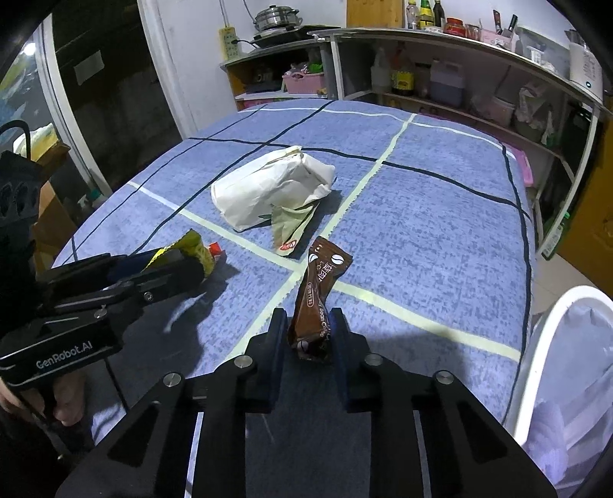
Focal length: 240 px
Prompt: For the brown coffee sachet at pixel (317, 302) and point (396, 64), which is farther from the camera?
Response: Looks like point (396, 64).

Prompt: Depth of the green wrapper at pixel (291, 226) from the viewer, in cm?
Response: Roughly 15.7 cm.

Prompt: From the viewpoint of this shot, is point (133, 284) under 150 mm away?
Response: yep

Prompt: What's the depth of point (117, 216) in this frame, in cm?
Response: Depth: 23.4 cm.

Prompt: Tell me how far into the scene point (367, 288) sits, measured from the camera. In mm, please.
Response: Approximately 130 mm.

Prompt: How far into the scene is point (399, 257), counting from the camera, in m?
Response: It's about 0.138 m away.

